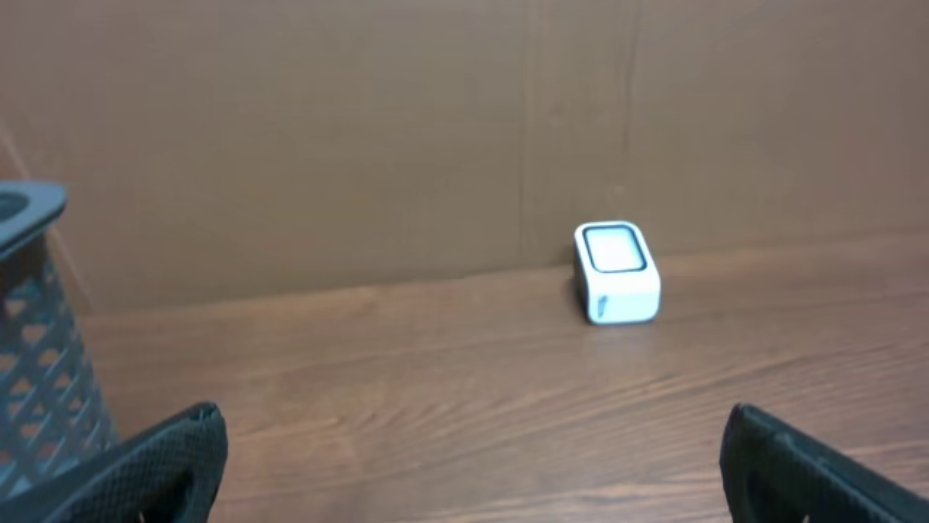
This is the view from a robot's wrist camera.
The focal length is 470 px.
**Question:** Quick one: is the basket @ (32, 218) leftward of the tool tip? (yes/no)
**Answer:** yes

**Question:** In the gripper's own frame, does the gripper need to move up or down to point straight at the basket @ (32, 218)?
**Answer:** down

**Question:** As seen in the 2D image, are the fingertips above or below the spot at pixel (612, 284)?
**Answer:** below

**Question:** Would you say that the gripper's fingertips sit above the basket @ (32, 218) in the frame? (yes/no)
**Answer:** no

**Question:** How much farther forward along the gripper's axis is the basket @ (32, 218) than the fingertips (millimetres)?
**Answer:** 190 mm

